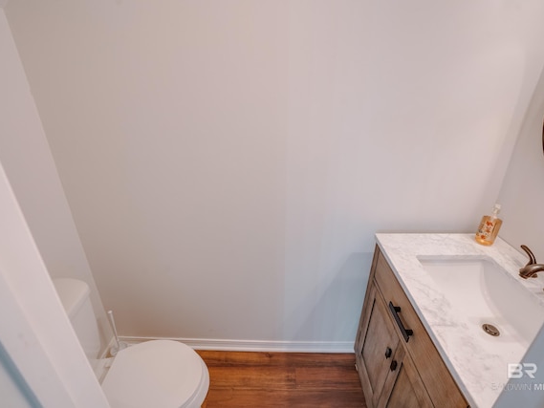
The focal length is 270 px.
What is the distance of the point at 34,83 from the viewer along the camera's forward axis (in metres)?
1.10

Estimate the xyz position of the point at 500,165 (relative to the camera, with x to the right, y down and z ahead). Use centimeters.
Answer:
(105, -17, 126)

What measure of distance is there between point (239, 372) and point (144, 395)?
2.24 ft

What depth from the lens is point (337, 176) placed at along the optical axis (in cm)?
127

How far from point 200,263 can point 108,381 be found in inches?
24.1

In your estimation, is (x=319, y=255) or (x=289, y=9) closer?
(x=289, y=9)

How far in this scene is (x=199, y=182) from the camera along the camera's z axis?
50.4 inches

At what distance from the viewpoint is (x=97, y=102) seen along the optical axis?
113 cm

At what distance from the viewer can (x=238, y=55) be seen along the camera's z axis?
1.07 meters

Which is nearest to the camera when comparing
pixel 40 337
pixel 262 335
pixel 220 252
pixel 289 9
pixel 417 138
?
pixel 40 337

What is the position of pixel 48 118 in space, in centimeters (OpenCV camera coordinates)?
(-96, -37, 116)

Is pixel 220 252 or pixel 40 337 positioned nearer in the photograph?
pixel 40 337

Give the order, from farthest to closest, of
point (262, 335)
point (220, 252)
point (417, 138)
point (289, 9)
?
point (262, 335) → point (220, 252) → point (417, 138) → point (289, 9)

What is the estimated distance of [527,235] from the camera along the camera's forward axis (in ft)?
3.77

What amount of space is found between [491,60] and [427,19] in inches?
12.4

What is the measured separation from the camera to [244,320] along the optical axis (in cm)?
164

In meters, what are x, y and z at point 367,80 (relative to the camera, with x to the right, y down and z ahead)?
(0.39, -0.50, 1.11)

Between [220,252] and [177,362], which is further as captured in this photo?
[220,252]

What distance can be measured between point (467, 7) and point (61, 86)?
1.60 meters

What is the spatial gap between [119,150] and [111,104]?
0.64ft

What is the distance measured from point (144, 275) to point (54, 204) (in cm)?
56

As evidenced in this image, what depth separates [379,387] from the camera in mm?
1235

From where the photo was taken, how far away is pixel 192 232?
1.39 m
